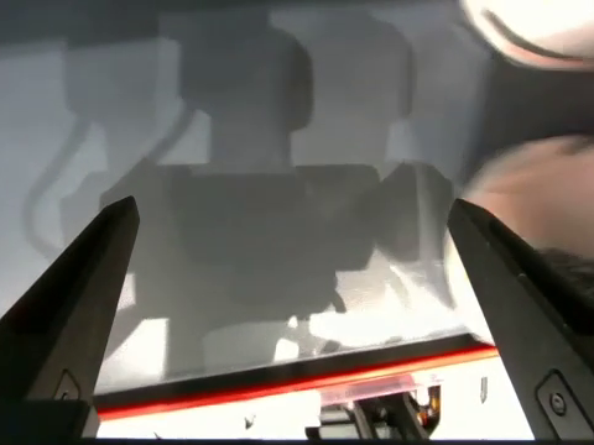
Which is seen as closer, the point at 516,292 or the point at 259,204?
the point at 516,292

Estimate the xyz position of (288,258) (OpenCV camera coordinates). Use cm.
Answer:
(-0.3, 1.4, 15.6)

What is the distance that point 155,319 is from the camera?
0.15 m

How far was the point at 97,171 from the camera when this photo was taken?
0.467ft

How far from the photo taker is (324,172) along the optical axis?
0.16 metres

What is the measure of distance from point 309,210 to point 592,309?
91mm

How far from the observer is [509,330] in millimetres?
102

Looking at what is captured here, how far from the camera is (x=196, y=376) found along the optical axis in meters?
0.15

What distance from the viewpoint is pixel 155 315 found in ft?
0.49

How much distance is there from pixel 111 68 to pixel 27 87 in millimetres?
30

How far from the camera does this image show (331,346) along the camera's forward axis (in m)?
0.16

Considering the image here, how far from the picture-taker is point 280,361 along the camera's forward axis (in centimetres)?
15.8

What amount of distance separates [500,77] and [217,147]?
0.11m

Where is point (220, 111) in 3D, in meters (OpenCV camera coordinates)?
(-0.028, -0.041, 0.148)

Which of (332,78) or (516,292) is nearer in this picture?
(516,292)

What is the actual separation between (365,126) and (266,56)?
45 millimetres

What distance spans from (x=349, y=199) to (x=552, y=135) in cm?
8.6

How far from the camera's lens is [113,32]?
14.0cm

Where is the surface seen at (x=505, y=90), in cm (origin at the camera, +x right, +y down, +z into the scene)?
(8.1, -5.1, 16.5)

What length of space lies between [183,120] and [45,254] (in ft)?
0.23
